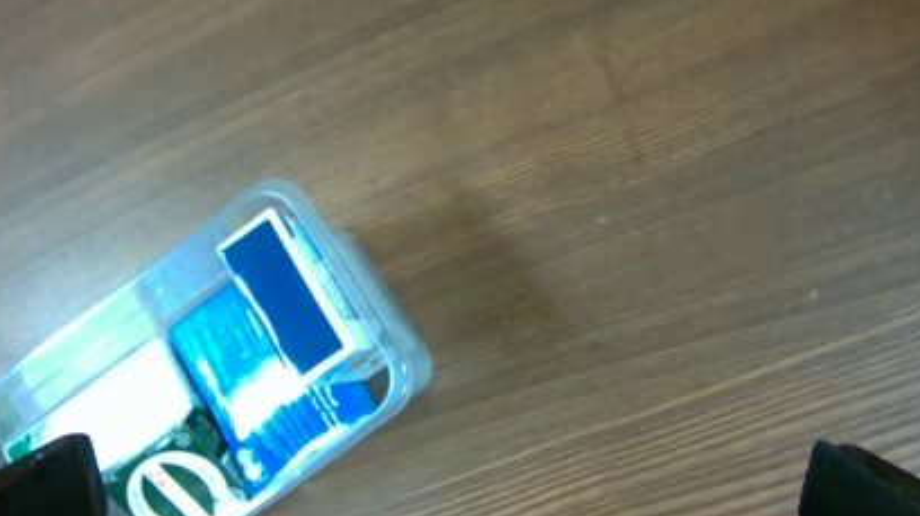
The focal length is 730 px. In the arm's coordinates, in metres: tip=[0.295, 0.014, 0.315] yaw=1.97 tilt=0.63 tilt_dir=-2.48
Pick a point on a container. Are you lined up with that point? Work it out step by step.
Container: pixel (104, 354)
Where the gripper would land, going straight down: (581, 366)
Offset right in the picture ≈ -0.305 m
Offset up in the picture ≈ 0.002 m
Picture right, in the arm's axes = (cos(yaw), sin(yaw)) = (cos(1.97), sin(1.97)) = (-0.389, 0.921)
Picture up, in the arm's axes = (-sin(yaw), cos(yaw)) = (-0.921, -0.389)
Move = offset right × picture right + offset up × picture up = -0.305 × (-0.389, 0.921) + 0.002 × (-0.921, -0.389) = (0.117, -0.282) m
Goal = tip + move = (0.295, 0.014) + (0.117, -0.282) = (0.412, -0.268) m
Length of the move = √(0.117² + (-0.282)²) = 0.305 m
Lined up (within 0.02 m)? 0.305 ≥ 0.02, so no
